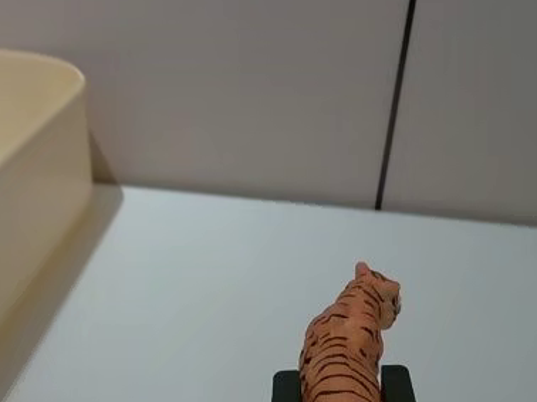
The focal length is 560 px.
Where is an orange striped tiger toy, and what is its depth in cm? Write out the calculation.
Pixel: (353, 382)
Opposite edges: (301, 379), (380, 383)
Apparent span = sqrt((380 - 301)^2 + (383 - 379)^2) = 79 px
True span: about 2.3 cm
Depth = focal length * true span / apparent span = 560 * 2.3 / 79 = 16.3 cm
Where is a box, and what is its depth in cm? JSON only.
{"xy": [2, 213], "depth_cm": 23.2}
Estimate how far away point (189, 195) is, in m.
0.37
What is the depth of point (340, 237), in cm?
35.5
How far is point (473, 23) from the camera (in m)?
0.31
